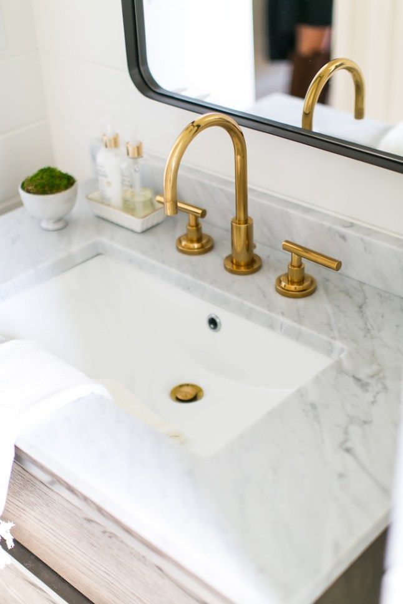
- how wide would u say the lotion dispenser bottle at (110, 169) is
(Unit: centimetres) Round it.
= 4
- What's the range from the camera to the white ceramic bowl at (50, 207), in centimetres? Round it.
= 189
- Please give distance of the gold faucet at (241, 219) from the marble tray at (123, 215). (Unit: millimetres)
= 257
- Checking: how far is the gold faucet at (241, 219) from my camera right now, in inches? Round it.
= 68
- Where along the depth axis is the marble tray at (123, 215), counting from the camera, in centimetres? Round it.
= 191
